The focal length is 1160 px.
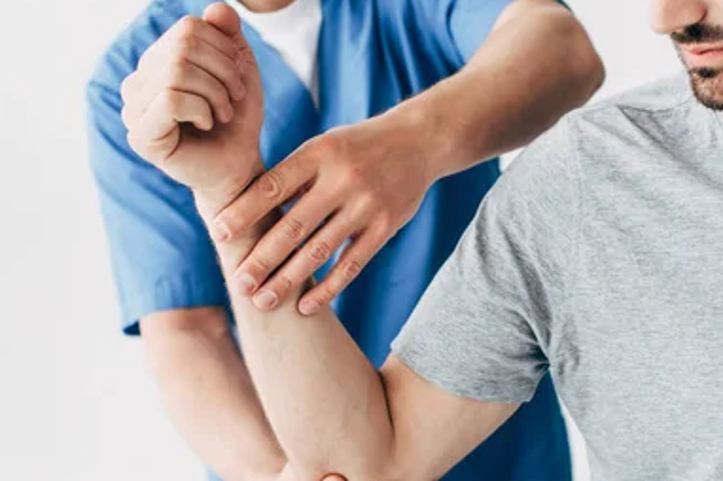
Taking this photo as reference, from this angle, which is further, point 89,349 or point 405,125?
point 89,349

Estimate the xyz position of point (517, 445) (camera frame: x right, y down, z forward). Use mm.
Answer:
(196, 258, 1441)

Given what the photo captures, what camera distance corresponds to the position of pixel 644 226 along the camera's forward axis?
1.05 m

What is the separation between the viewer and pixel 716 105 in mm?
993

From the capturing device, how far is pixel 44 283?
2832 mm

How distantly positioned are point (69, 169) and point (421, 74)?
1.54m

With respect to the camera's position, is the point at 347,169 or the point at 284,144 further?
the point at 284,144

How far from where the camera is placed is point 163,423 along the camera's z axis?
9.31 ft

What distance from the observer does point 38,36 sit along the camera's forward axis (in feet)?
8.98

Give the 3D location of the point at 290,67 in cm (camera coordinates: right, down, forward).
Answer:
(-9, -21, 144)

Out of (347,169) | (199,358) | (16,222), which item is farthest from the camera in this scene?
(16,222)

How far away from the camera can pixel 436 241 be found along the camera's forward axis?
1.40m

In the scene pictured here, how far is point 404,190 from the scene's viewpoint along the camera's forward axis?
1003mm

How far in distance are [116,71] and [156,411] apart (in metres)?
1.52

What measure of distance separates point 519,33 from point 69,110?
1.76 metres

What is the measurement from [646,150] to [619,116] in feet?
0.19

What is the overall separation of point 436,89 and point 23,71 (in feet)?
6.20

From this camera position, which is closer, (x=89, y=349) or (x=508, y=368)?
(x=508, y=368)

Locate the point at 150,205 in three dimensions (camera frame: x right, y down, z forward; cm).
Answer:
(-26, -4, 146)

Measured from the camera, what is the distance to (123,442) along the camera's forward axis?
9.39 feet

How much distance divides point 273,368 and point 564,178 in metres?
0.33

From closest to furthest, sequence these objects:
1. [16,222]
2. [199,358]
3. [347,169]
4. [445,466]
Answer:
[347,169]
[445,466]
[199,358]
[16,222]

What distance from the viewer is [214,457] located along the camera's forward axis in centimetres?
135
